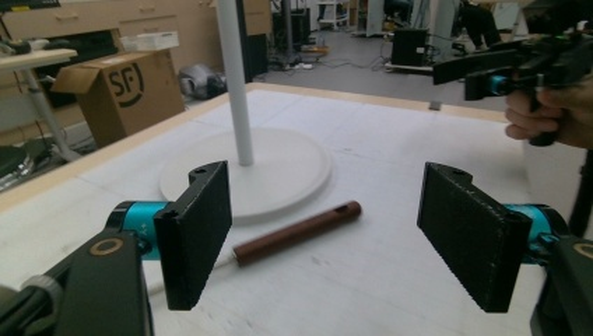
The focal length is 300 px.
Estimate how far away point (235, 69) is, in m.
0.32
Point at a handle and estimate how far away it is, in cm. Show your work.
Position in the image: (253, 249)
Edges: (237, 257), (359, 209)
Apparent size = sqrt((359 - 237)^2 + (257 - 209)^2) = 131 px
True size ≈ 12.0 cm
Distance = focal length * true size / apparent size = 300 * 12.0 / 131 = 27.5 cm
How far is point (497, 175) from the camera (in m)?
0.35
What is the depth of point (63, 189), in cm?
37.0
